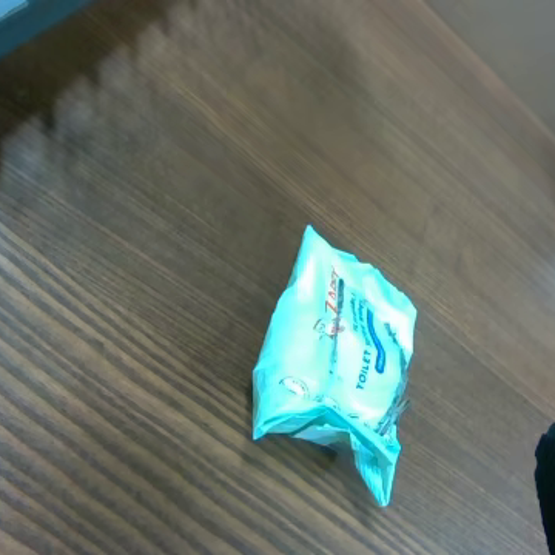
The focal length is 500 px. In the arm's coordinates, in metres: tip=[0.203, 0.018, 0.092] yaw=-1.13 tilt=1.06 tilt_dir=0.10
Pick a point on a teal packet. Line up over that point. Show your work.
Teal packet: at (329, 375)
Where the gripper would land: (112, 499)
Error right in the image ≈ 0.074 m
Error up in the image ≈ 0.050 m
Image right, in the arm's axes = (cos(yaw), sin(yaw)) = (cos(-1.13), sin(-1.13)) = (0.427, -0.904)
Image up, in the arm's axes = (-sin(yaw), cos(yaw)) = (0.904, 0.427)
Move = error right × image right + error up × image up = 0.074 × (0.427, -0.904) + 0.050 × (0.904, 0.427) = (0.077, -0.046) m
Goal = tip + move = (0.203, 0.018) + (0.077, -0.046) = (0.280, -0.028) m
Length of the move = √(0.077² + (-0.046)²) = 0.090 m
Already lined up (within 0.02 m)? 0.090 ≥ 0.02, so no
